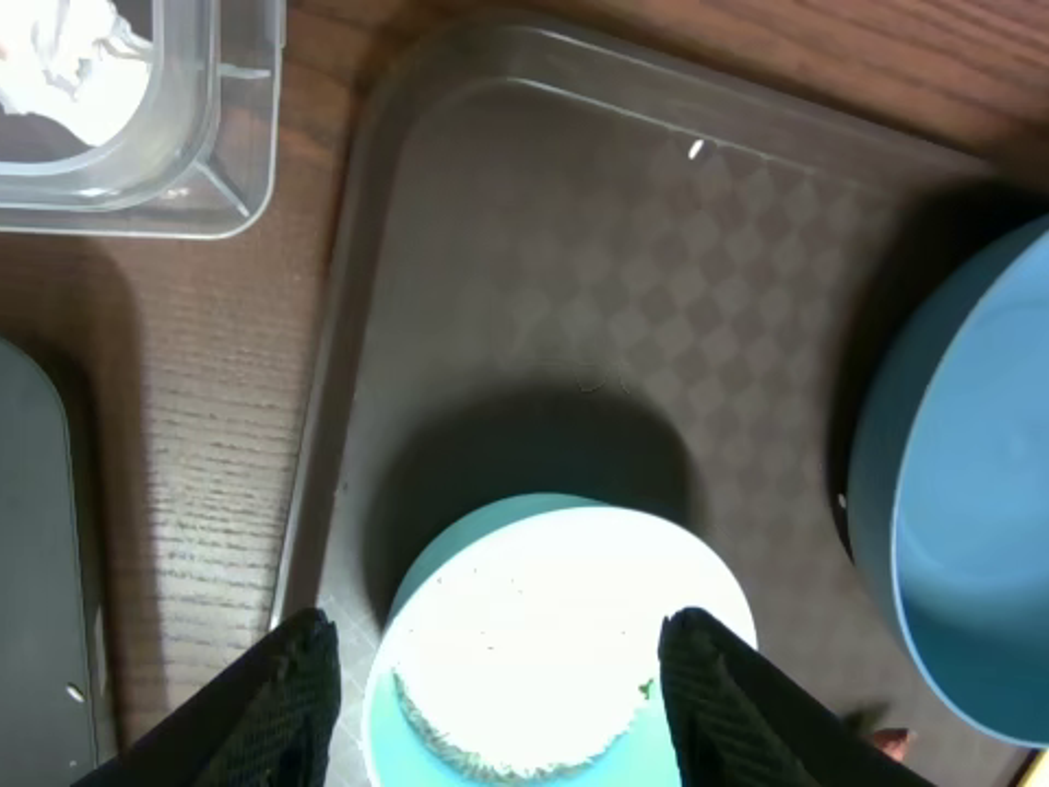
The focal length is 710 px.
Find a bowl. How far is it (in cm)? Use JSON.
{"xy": [1021, 457], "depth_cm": 28.8}
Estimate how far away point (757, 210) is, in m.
0.240
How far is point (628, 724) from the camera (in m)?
0.250
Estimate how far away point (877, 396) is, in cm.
24.8
